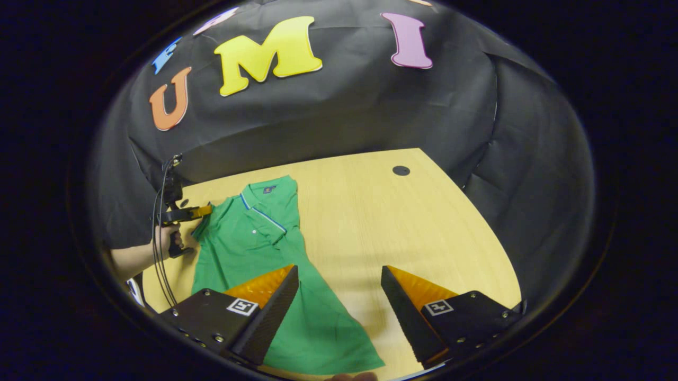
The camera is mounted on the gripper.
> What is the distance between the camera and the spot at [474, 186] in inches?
26.6
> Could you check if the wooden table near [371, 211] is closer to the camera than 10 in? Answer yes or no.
No.
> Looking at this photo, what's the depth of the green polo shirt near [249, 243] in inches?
12.7
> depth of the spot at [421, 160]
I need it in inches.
20.6
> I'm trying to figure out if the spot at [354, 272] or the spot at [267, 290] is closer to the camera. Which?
spot at [267, 290]
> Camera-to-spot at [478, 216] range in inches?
11.8
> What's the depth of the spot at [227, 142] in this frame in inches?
19.6
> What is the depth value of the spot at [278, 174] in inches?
22.0
